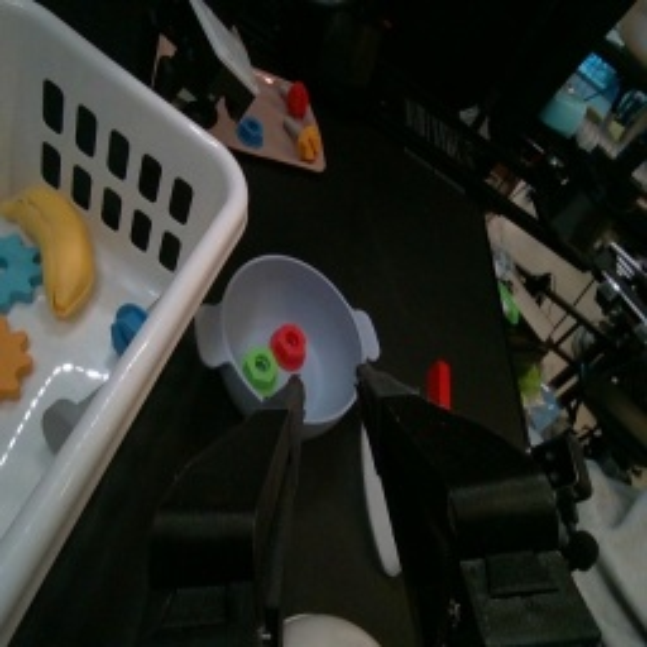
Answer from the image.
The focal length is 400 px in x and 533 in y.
How far off is the grey-blue bowl near (322, 322) from whoever took this picture? A rough figure will do.
Answer: 37 centimetres
The spot at pixel (532, 509) is how far from the camera? A rough figure will do.
Answer: 6 centimetres
Nearer to camera: the spot at pixel (296, 307), or the spot at pixel (200, 544)?
Answer: the spot at pixel (200, 544)
From the camera's point of view, how much farther is the spot at pixel (317, 344) than the spot at pixel (511, 519)? A rough figure will do.
Answer: 31 centimetres
